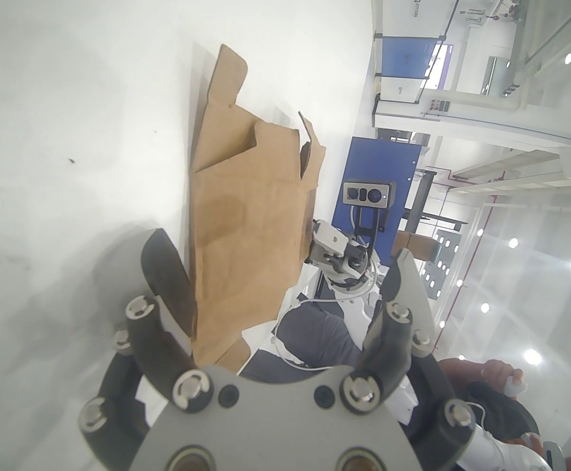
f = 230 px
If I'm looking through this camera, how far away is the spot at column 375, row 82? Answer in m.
5.390
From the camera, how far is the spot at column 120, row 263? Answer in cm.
9.6
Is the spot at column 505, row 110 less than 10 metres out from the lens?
yes
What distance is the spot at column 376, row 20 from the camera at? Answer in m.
3.471
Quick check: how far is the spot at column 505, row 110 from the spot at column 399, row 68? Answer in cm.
290.6
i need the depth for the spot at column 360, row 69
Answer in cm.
49.8
